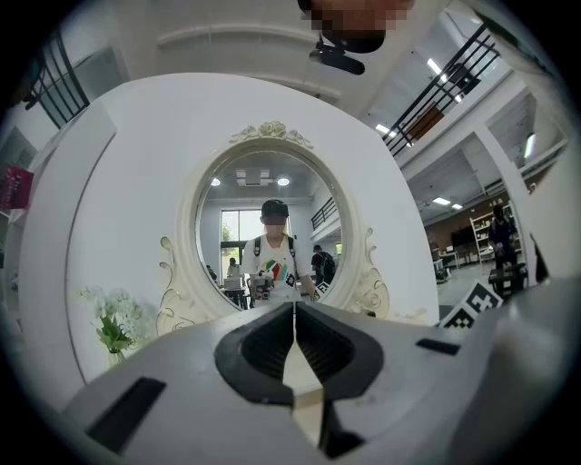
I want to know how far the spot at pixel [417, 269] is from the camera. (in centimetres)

50.9 cm.

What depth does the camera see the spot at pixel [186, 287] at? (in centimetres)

25.7 cm.

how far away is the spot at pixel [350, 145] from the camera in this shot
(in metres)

0.618 m.

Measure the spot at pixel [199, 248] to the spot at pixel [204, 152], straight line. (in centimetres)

31.5 cm.

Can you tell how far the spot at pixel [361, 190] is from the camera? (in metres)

0.505 m.

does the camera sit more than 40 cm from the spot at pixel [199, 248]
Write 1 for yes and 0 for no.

0

